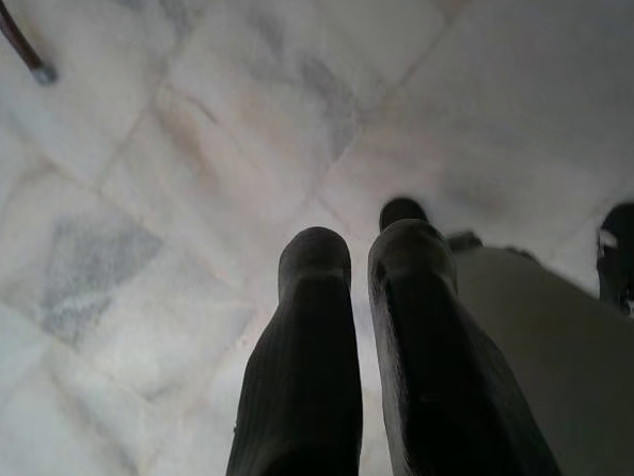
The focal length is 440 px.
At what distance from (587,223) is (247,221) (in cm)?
46.9

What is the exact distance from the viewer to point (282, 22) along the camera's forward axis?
59.3 centimetres

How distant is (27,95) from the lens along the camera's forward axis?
2.143 feet

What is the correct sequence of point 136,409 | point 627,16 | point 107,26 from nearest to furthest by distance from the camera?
1. point 627,16
2. point 107,26
3. point 136,409

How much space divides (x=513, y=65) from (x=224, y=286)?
50.5 centimetres

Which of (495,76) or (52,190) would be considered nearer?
(495,76)

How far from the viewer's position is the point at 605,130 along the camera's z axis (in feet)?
1.831

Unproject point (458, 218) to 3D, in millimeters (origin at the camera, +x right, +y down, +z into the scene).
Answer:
(194, -27, 596)

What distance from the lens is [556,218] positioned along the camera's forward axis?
0.581m

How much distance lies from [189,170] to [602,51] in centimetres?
57.7

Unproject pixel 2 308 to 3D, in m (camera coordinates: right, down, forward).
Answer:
(-0.505, 0.114, 0.717)

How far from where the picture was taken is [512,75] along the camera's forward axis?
563 millimetres

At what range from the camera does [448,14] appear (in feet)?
1.852

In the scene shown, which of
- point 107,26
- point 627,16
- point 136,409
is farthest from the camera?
point 136,409

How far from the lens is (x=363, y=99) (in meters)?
0.592

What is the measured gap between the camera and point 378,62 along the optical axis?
58.3 centimetres

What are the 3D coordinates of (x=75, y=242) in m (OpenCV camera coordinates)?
(-0.371, 0.007, 0.681)

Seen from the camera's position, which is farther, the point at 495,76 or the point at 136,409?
the point at 136,409

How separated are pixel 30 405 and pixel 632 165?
979mm

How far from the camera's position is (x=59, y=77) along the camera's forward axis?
64.3 cm

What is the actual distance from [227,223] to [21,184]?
1.076 feet

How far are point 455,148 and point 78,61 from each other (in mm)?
551

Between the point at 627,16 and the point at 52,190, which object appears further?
the point at 52,190
